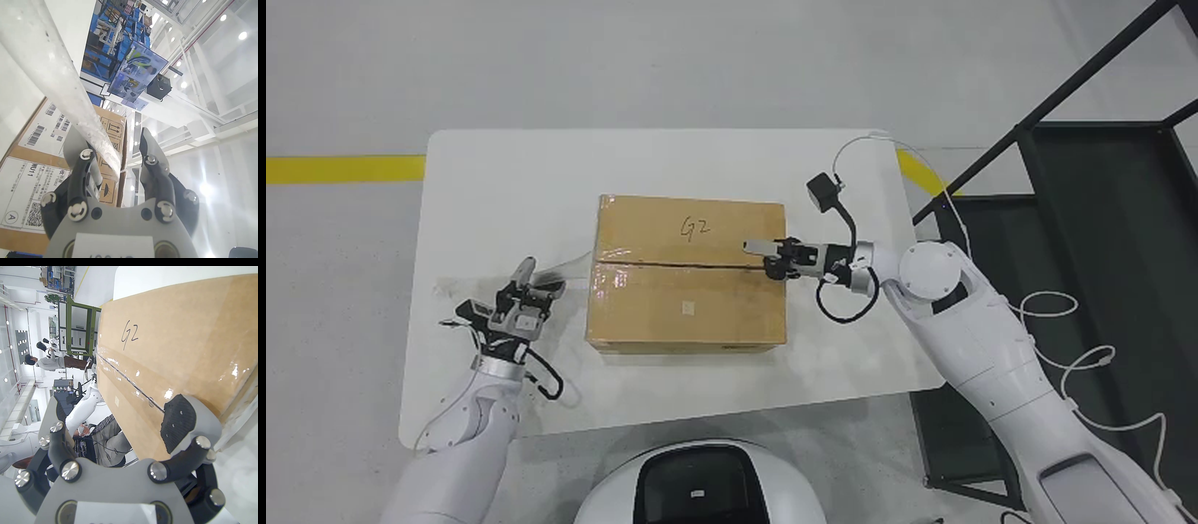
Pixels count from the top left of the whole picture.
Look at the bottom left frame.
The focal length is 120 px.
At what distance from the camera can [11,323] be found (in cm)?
435.9

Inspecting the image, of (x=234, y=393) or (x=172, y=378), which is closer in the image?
(x=234, y=393)

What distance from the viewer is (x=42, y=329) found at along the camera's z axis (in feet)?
15.605

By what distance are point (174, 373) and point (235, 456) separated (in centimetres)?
23.4

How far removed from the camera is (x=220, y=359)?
0.077 m

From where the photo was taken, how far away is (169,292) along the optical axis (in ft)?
0.352

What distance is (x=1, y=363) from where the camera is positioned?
164.36 inches

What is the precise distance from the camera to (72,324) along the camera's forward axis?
154.9cm

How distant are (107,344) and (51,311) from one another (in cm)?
664.0

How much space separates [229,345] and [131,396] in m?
0.137

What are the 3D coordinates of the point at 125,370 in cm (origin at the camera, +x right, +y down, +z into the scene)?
(-0.7, -4.2, 19.7)

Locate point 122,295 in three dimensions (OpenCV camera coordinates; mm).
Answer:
(-28, -434, 473)

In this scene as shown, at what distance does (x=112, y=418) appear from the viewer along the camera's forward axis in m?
1.033

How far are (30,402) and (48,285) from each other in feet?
16.609

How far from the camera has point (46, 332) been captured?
15.834ft

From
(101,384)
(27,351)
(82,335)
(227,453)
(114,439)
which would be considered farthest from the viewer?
(27,351)

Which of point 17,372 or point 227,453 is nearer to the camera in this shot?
point 227,453
